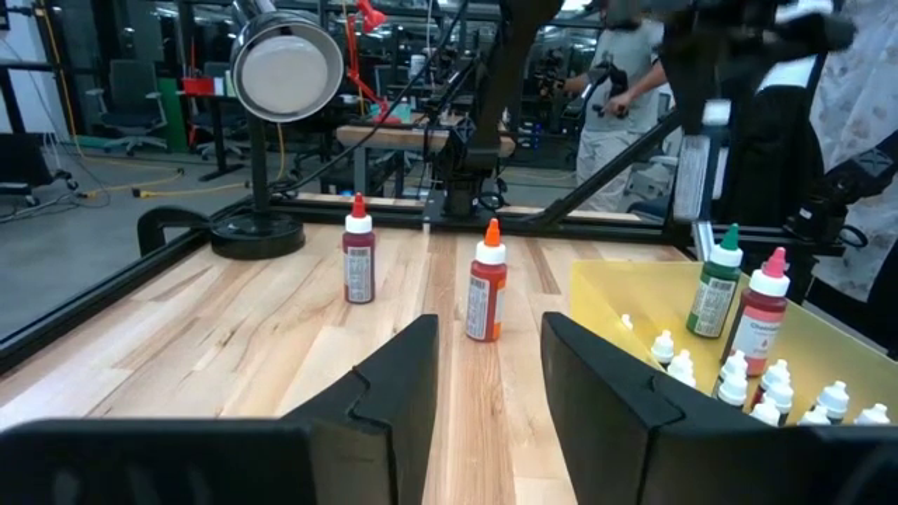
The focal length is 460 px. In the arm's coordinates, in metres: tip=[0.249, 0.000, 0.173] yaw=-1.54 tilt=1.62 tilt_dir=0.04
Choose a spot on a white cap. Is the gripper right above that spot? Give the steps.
White cap: pixel (834, 394)
Spot straight below the gripper: below the picture
Gap right in the picture ≈ 0.280 m
Gap up in the picture ≈ 0.191 m
Picture right, in the arm's axes = (cos(yaw), sin(yaw)) = (cos(-1.54), sin(-1.54)) = (0.031, -1.000)
Picture up, in the arm's axes = (-sin(yaw), cos(yaw)) = (1.000, 0.031)
Move = gap right × picture right + gap up × picture up = 0.280 × (0.031, -1.000) + 0.191 × (1.000, 0.031) = (0.200, -0.274) m
Goal = tip + move = (0.249, 0.000) + (0.200, -0.274) = (0.449, -0.274) m
Length of the move = √(0.200² + (-0.274)²) = 0.339 m
Lined up (within 0.02 m)? 0.339 ≥ 0.02, so no
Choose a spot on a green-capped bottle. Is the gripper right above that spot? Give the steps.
Green-capped bottle: pixel (721, 272)
Spot straight below the gripper: below the picture
Gap right in the picture ≈ 0.265 m
Gap up in the picture ≈ 0.334 m
Picture right, in the arm's axes = (cos(yaw), sin(yaw)) = (cos(-1.54), sin(-1.54)) = (0.031, -1.000)
Picture up, in the arm's axes = (-sin(yaw), cos(yaw)) = (1.000, 0.031)
Move = gap right × picture right + gap up × picture up = 0.265 × (0.031, -1.000) + 0.334 × (1.000, 0.031) = (0.342, -0.255) m
Goal = tip + move = (0.249, 0.000) + (0.342, -0.255) = (0.591, -0.255) m
Length of the move = √(0.342² + (-0.255)²) = 0.427 m
Lined up (within 0.02 m)? 0.427 ≥ 0.02, so no
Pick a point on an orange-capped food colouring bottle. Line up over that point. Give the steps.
Orange-capped food colouring bottle: pixel (487, 265)
Spot straight below the gripper: below the picture
Gap right in the picture ≈ 0.024 m
Gap up in the picture ≈ 0.301 m
Picture right, in the arm's axes = (cos(yaw), sin(yaw)) = (cos(-1.54), sin(-1.54)) = (0.031, -1.000)
Picture up, in the arm's axes = (-sin(yaw), cos(yaw)) = (1.000, 0.031)
Move = gap right × picture right + gap up × picture up = 0.024 × (0.031, -1.000) + 0.301 × (1.000, 0.031) = (0.302, -0.015) m
Goal = tip + move = (0.249, 0.000) + (0.302, -0.015) = (0.551, -0.015) m
Length of the move = √(0.302² + (-0.015)²) = 0.302 m
Lined up already (within 0.02 m)? 0.302 ≥ 0.02, so no
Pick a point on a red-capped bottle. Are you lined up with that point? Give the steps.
Red-capped bottle: pixel (359, 236)
Spot straight below the gripper: below the picture
Gap right in the picture ≈ -0.107 m
Gap up in the picture ≈ 0.365 m
Picture right, in the arm's axes = (cos(yaw), sin(yaw)) = (cos(-1.54), sin(-1.54)) = (0.031, -1.000)
Picture up, in the arm's axes = (-sin(yaw), cos(yaw)) = (1.000, 0.031)
Move = gap right × picture right + gap up × picture up = -0.107 × (0.031, -1.000) + 0.365 × (1.000, 0.031) = (0.362, 0.118) m
Goal = tip + move = (0.249, 0.000) + (0.362, 0.118) = (0.611, 0.118) m
Length of the move = √(0.362² + 0.118²) = 0.381 m
Lined up (within 0.02 m)? 0.381 ≥ 0.02, so no
